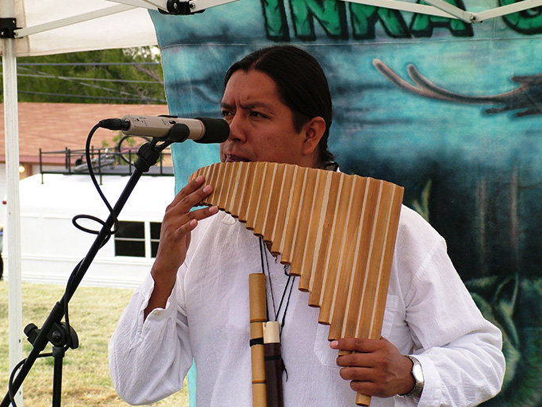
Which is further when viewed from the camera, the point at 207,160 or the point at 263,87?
the point at 207,160

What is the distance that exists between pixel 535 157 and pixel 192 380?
160 cm

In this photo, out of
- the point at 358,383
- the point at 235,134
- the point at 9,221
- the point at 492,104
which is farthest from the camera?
the point at 9,221

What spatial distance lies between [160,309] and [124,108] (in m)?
16.7

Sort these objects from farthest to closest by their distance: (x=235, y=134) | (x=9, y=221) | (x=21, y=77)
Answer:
(x=21, y=77) → (x=9, y=221) → (x=235, y=134)

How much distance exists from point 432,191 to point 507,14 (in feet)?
2.38

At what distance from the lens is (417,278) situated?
1.37m

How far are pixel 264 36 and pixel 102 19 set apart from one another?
3.51 feet

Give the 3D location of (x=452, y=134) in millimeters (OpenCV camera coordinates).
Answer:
(709, -270, 2623)

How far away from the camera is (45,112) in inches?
728

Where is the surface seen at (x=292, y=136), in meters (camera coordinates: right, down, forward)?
(0.05, -0.15, 1.53)

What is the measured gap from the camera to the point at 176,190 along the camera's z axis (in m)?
2.91

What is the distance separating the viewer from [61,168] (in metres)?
17.2

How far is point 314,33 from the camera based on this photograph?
268cm

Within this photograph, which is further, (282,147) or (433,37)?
(433,37)

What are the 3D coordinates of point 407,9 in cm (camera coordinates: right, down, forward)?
(52, -74, 255)

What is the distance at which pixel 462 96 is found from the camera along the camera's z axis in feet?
8.51

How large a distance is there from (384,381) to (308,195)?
0.41 metres

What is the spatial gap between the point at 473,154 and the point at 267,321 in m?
1.50

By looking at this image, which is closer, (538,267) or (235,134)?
(235,134)

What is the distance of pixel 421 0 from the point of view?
251 cm

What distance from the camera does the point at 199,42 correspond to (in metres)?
2.72

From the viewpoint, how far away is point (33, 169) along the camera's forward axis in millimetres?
16780
